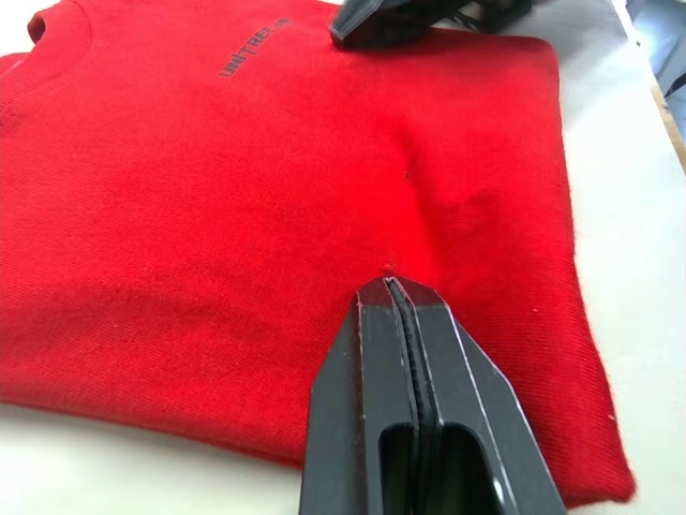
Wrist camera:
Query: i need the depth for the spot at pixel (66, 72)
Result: 14.0 cm.
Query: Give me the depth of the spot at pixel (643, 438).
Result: 8.8 cm.
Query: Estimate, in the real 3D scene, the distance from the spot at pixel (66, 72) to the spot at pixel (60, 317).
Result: 9.8 cm.
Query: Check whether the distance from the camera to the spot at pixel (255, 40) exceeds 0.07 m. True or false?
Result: True.
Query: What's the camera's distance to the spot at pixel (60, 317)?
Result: 8.7 cm.
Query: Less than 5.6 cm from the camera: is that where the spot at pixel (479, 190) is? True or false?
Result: False.
